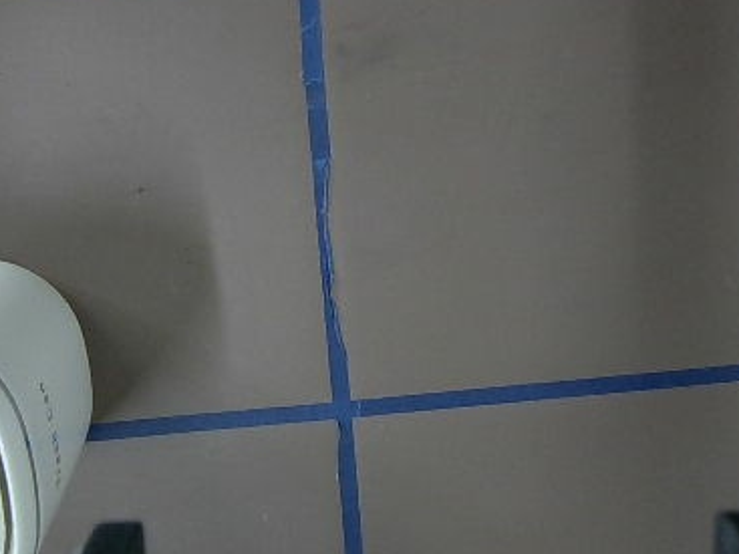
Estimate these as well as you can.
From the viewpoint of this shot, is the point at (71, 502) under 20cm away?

No.

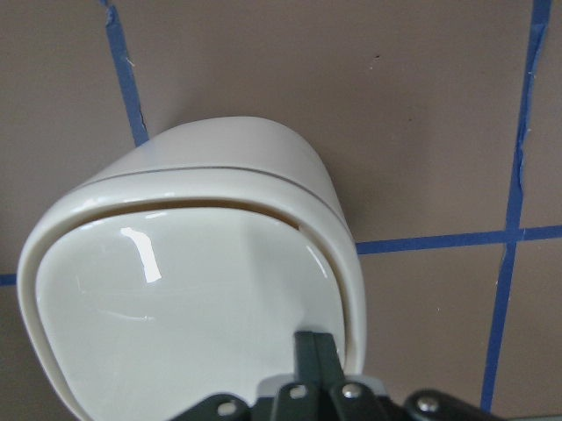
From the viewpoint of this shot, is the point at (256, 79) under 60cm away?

Yes.

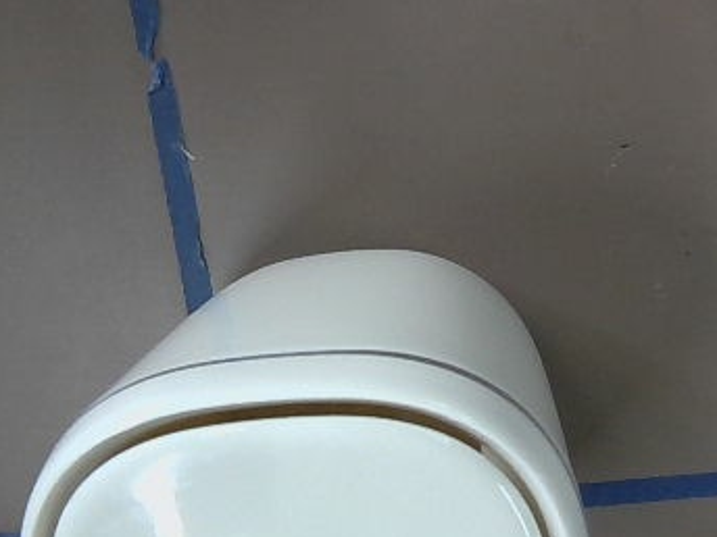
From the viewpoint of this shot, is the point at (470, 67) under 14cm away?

No.

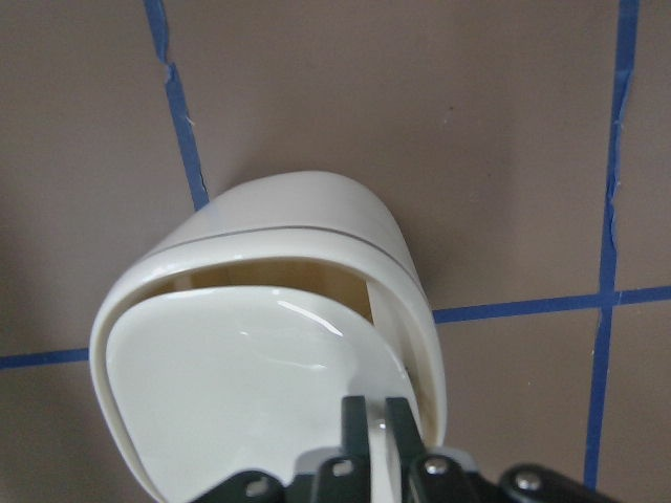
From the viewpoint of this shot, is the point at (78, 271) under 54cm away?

Yes.

